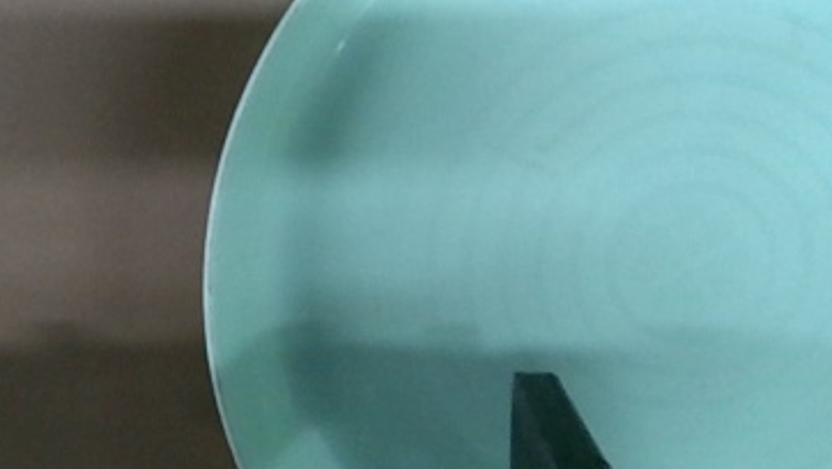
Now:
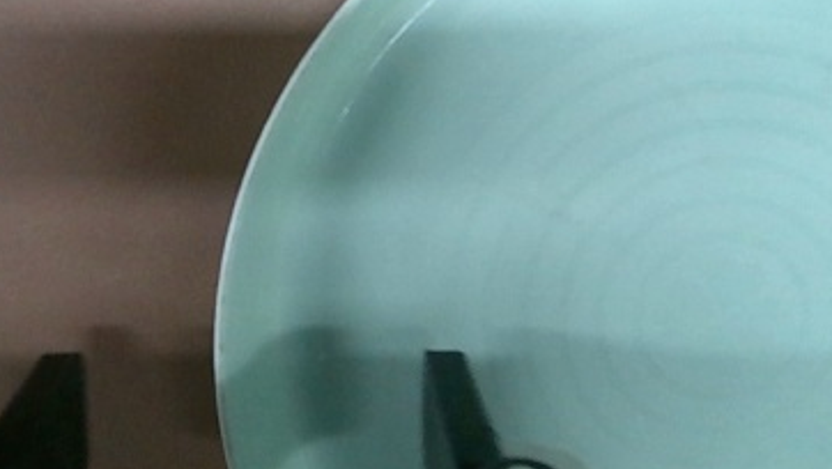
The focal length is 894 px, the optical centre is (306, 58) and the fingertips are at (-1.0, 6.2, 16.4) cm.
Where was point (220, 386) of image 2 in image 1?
[215, 369]
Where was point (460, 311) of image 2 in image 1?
[442, 289]
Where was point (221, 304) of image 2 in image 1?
[211, 285]
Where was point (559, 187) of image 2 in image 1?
[533, 155]
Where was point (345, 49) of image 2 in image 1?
[325, 10]
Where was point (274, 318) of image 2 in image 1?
[263, 300]
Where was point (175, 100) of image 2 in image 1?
[165, 66]
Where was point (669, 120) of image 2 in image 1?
[643, 85]
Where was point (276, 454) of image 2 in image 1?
[280, 438]
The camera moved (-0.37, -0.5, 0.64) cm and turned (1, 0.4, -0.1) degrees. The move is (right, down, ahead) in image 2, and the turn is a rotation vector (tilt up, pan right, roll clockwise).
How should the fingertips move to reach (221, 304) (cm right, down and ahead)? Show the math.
Match in image 1: (211, 285)
Lens distortion: small
With the camera's turn undone = (211, 285) rotated by (-1, -0.4, 0.1) degrees = (204, 302)
Shift in x = 204 - 221 = -17 px
Pixels from centre = 204 - 306 = -102 px
Depth = (focal length * move right - pixels from centre * move ahead) / shift = (894 * (-0.37) - (-102) * 0.64) / (-17) = (-330.78 - (-65.28)) / (-17) = -265.5 / (-17) = 15.6 cm
Right of the camera = (x - centre x) * depth / focal length = (221 - 306) * 15.6 / 894 = -1.5 cm
Down from the camera = (y - centre y) * depth / focal length = (304 - 58) * 15.6 / 894 = 4.3 cm
Offset = (right, down, depth) - fingertips = (-1.5, 4.3, 15.6) - (-1.0, 6.2, 16.4) = (-0.5, -1.9, -0.8) cm
Between the fingers? no
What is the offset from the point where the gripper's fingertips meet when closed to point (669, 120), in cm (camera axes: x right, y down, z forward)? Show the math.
Match in image 1: (643, 85)
Lens distortion: small
With the camera's turn undone = (643, 85) rotated by (-1, -0.4, 0.1) degrees = (636, 101)
Shift in x = 636 - 669 = -33 px
Pixels from centre = 636 - 306 = 330 px
Depth = (focal length * move right - pixels from centre * move ahead) / shift = (894 * (-0.37) - 330 * 0.64) / (-33) = (-330.78 - 211.2) / (-33) = -541.98 / (-33) = 16.4 cm
Right of the camera = (x - centre x) * depth / focal length = (669 - 306) * 16.4 / 894 = 6.7 cm
Down from the camera = (y - centre y) * depth / focal length = (120 - 58) * 16.4 / 894 = 1.1 cm
Offset = (right, down, depth) - fingertips = (6.7, 1.1, 16.4) - (-1.0, 6.2, 16.4) = (7.7, -5.1, 0.0) cm
Between the fingers? no
